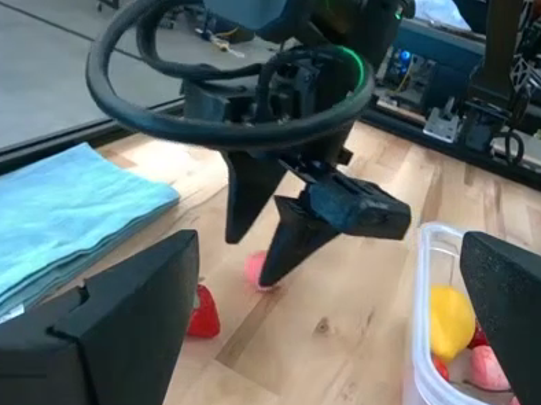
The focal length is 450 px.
Find: distance between gripper tips and the container at <433, 396>. Answer in millimeters. Number only. 151
Find: distance between gripper tips and the fruit at <451, 313>. Answer in millimeters. Number only. 229
Find: distance between gripper tips and the red strawberry at <203, 327>. Answer in millimeters. Number only. 197
